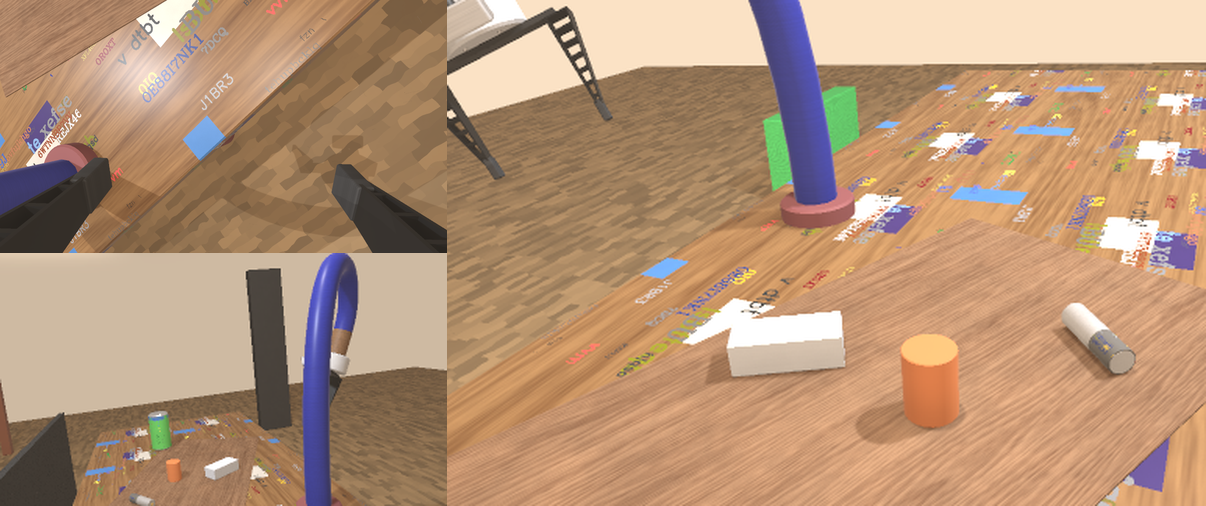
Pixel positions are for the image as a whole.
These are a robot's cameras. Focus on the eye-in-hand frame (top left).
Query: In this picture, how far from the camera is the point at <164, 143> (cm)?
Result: Around 29.9cm
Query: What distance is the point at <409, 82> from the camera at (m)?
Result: Around 0.725m
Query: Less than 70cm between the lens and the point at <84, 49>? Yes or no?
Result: Yes
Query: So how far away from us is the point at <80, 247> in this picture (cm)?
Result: Around 35.9cm
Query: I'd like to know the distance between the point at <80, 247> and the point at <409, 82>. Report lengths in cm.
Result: Around 89.4cm
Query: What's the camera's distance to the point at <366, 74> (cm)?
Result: Around 76.0cm
